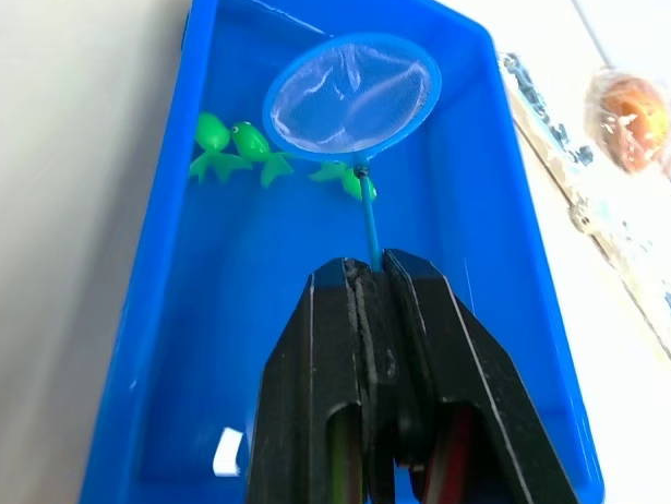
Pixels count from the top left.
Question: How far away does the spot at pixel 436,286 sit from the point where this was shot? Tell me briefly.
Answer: The depth is 2.8 in.

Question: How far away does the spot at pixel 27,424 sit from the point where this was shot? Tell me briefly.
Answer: The depth is 6.3 in.

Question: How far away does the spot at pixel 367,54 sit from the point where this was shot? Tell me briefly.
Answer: The depth is 7.0 in.

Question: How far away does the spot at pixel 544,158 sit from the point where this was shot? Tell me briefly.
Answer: The depth is 16.6 in.

